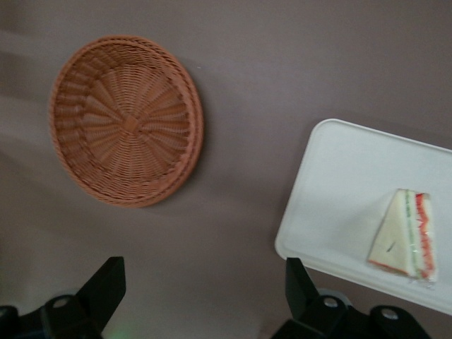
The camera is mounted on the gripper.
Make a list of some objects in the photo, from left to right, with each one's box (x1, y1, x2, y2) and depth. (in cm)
1. brown wicker basket: [50, 36, 203, 207], 51.3 cm
2. white plastic tray: [275, 119, 452, 315], 47.1 cm

